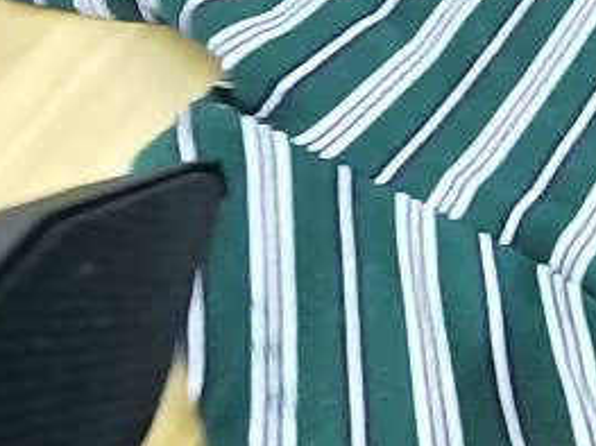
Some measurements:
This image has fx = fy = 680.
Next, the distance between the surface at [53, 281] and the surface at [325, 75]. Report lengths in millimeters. 145
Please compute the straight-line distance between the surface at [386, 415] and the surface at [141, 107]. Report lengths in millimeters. 118
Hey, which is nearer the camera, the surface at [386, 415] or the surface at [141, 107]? surface at [386, 415]
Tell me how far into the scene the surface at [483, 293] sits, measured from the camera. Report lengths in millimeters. 174
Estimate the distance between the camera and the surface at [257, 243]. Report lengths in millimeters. 190
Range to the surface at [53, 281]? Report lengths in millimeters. 73
